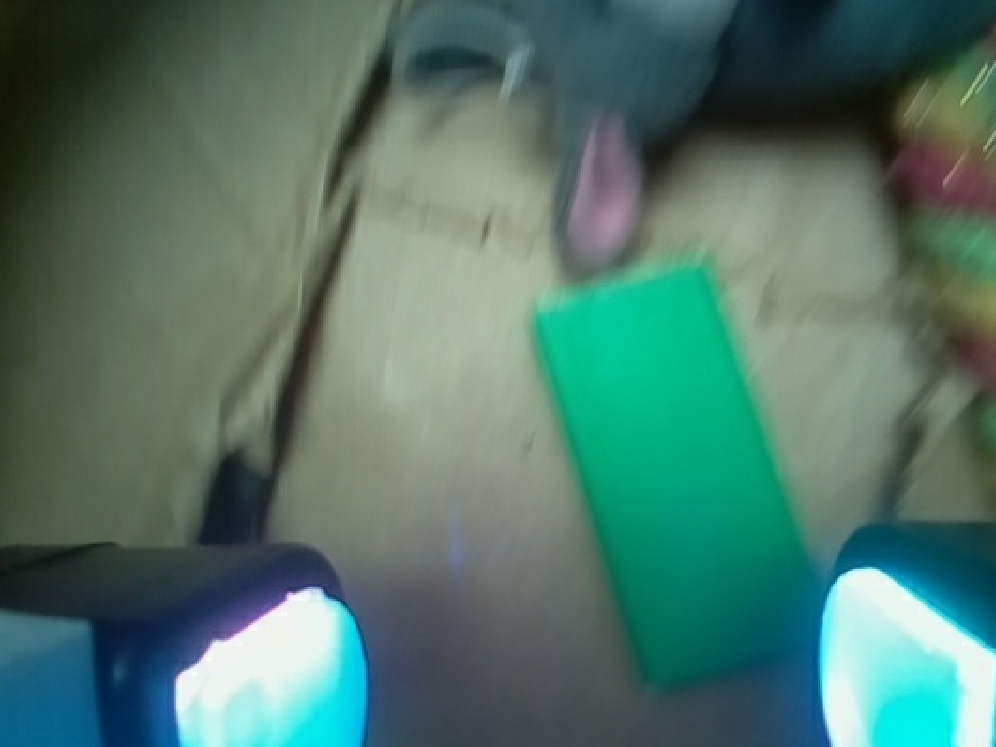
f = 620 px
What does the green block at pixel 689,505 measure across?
0.028 meters.
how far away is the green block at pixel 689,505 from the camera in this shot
0.091 meters.
